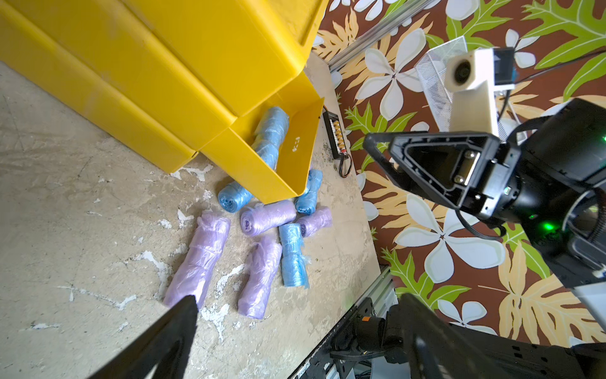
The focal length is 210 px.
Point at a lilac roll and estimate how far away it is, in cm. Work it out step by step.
Pixel: (268, 249)
Endpoints: (250, 273), (272, 280)
Span in the image = √((272 - 250)² + (280 - 273)²) = 23 px
Actual span ≈ 3.4 cm
Depth = focal length × actual span / span in the image = 210 × 3.4 / 23 = 31.0 cm
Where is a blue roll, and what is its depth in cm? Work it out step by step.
Pixel: (306, 201)
Endpoints: (303, 213), (313, 169)
Span in the image = √((313 - 303)² + (213 - 169)²) = 45 px
Actual span ≈ 9.7 cm
Depth = focal length × actual span / span in the image = 210 × 9.7 / 45 = 45.3 cm
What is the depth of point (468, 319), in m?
0.60
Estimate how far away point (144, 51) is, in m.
0.15
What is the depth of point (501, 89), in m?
0.20
